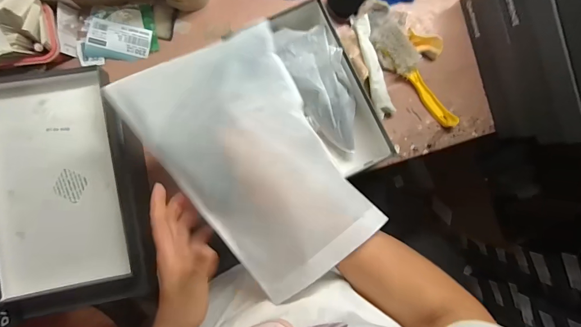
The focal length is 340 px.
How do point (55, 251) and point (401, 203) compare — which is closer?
point (55, 251)

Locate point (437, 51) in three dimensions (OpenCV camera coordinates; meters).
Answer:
(0.281, -0.212, 0.657)

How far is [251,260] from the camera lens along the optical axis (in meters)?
0.376

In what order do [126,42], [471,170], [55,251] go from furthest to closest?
[471,170] > [126,42] > [55,251]

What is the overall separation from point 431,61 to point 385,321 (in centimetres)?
52.9

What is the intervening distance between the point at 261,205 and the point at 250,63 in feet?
0.563

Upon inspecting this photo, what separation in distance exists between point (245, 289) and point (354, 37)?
47.5 cm

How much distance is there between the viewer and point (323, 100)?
58.3 cm

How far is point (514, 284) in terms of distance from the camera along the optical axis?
46.36 inches

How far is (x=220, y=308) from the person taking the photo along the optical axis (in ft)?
1.354

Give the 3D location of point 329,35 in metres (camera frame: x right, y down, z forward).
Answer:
(0.066, -0.216, 0.583)

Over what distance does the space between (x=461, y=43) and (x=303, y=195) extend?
1.743 feet

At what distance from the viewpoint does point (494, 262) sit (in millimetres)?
1245

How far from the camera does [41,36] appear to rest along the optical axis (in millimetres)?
533

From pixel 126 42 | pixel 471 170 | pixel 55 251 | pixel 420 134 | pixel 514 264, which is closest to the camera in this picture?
pixel 55 251

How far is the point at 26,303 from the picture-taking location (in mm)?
487

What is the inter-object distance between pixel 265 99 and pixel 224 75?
0.054 meters

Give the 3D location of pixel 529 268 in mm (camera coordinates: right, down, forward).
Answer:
(738, 325, 1064)

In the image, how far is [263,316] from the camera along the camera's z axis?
35.9cm

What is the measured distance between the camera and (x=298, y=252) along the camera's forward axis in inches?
14.06

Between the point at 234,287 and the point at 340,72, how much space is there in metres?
0.376
